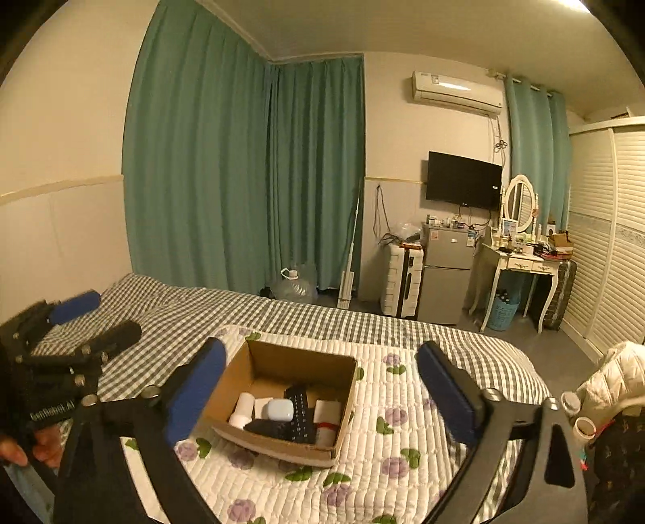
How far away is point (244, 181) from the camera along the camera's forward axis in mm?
1874

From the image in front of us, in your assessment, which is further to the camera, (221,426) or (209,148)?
(209,148)

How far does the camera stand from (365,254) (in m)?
2.29

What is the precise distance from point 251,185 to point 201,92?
0.97 meters

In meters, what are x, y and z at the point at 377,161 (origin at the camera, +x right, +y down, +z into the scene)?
(0.494, -0.979, 2.041)

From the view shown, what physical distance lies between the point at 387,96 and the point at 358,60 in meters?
0.53

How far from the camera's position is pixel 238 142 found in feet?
5.52

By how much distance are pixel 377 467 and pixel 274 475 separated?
0.17 m

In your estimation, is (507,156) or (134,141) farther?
(507,156)

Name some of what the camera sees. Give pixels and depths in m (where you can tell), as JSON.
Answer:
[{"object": "white jacket", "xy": [612, 379]}, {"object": "remote", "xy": [296, 410], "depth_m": 0.404}, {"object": "quilt", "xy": [403, 423], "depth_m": 0.375}]

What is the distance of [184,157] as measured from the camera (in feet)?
3.91

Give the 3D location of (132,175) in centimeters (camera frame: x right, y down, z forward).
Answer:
(-87.1, -43.8, 83.0)

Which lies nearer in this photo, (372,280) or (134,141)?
(134,141)

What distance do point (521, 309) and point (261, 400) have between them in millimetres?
2628

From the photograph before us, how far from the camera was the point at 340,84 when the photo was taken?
1.90 meters

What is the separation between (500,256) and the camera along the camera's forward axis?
5.111 ft

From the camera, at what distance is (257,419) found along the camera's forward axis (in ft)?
1.22

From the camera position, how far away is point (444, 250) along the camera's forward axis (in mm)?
1745
